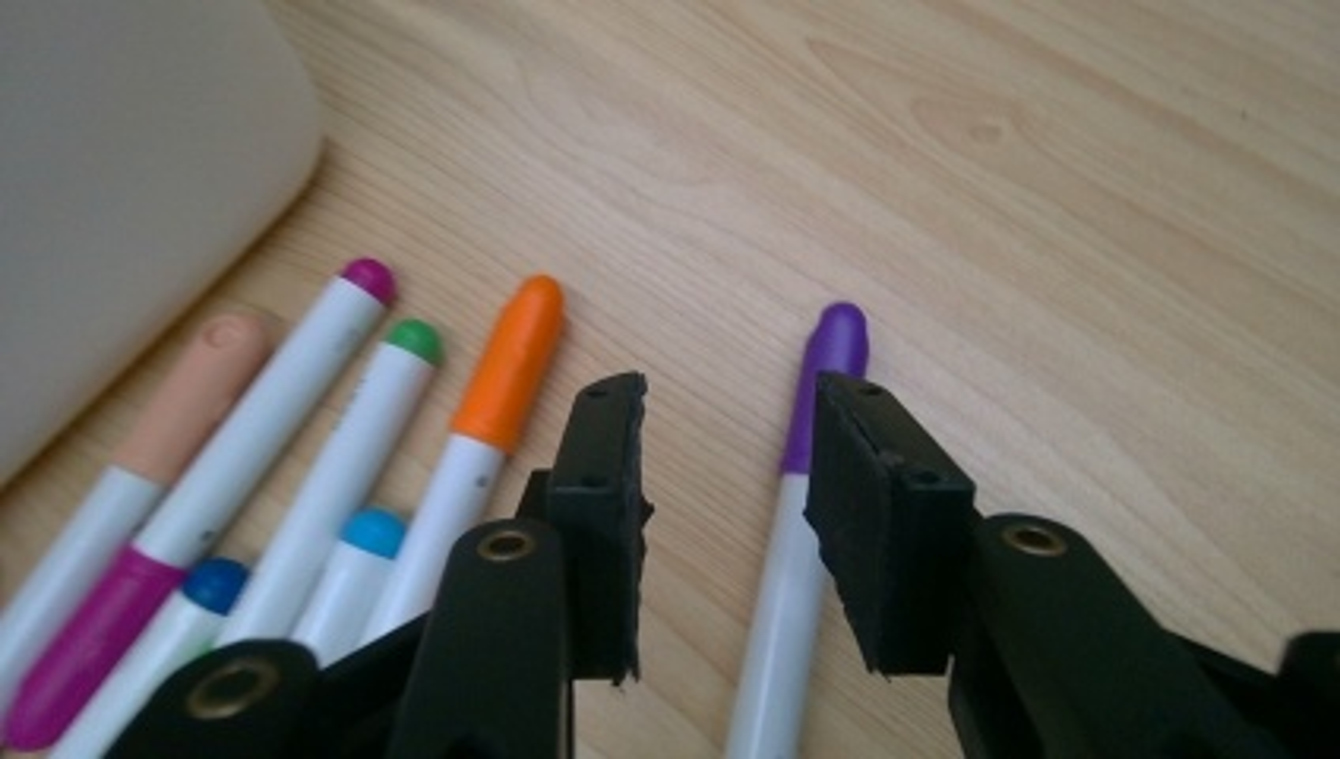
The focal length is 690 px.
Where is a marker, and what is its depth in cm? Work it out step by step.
Position in the image: (175, 539)
Edges: (176, 490), (223, 527)
Size in pixels = √((223 - 176)² + (527 - 490)²) = 60 px
Physical size ≈ 1.4 cm
Depth = focal length · physical size / size in pixels = 690 · 1.4 / 60 = 16.1 cm
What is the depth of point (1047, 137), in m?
0.203
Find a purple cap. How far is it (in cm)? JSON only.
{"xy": [839, 346], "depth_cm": 17.2}
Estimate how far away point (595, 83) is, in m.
0.214
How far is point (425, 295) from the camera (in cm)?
19.3
